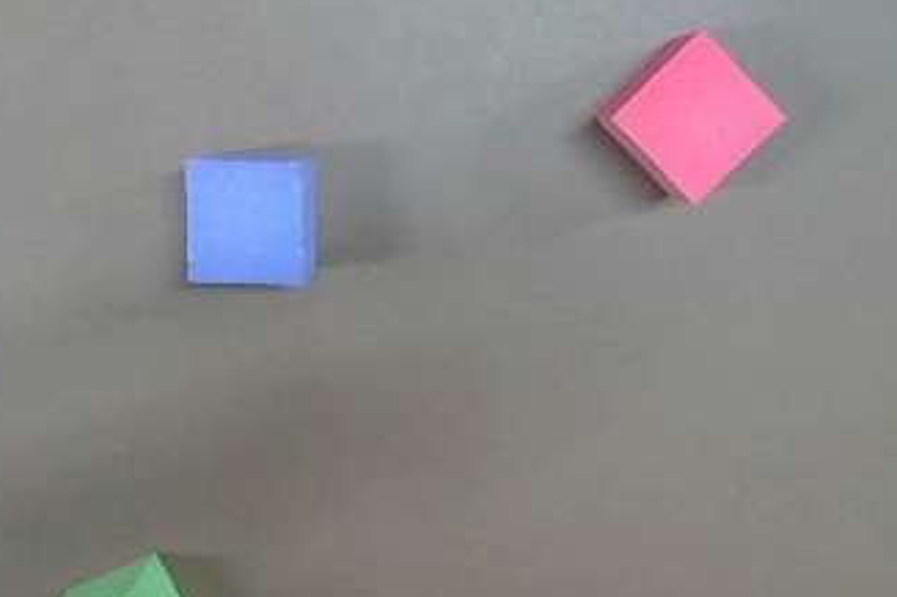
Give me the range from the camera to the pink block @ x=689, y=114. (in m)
approximately 0.510 m
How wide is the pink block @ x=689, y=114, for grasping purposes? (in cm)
approximately 6.4 cm
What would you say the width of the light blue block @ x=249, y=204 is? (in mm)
approximately 65 mm
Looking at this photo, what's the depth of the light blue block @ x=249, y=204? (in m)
approximately 0.534 m
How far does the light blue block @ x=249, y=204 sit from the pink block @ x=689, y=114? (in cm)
approximately 21.9 cm
